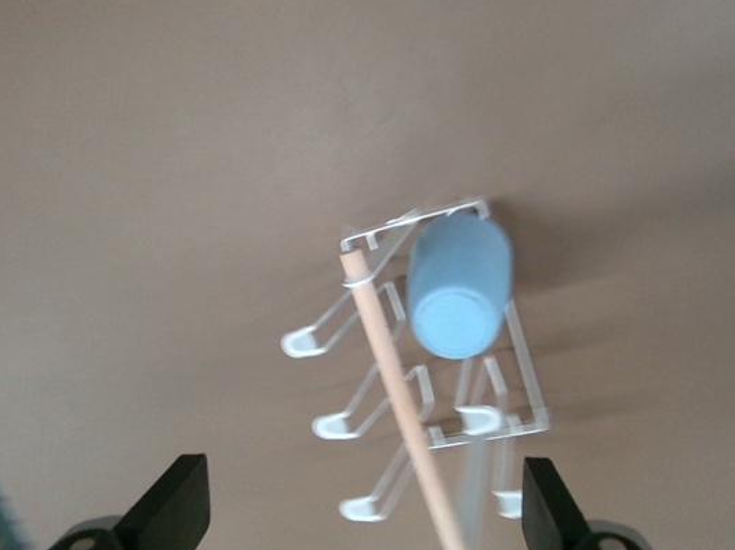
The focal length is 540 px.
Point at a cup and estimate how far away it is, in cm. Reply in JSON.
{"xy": [459, 288], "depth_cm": 32.2}
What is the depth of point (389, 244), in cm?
49.4
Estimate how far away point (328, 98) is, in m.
0.467
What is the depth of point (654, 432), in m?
0.497
